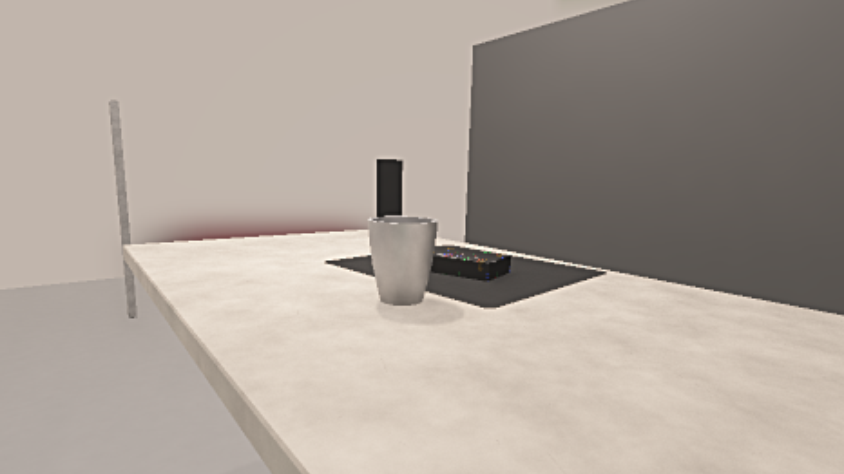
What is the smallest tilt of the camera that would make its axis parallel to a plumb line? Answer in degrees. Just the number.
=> 82
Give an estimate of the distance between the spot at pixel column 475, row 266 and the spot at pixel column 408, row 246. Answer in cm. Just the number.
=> 18
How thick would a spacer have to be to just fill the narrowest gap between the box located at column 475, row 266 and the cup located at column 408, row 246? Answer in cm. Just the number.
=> 11
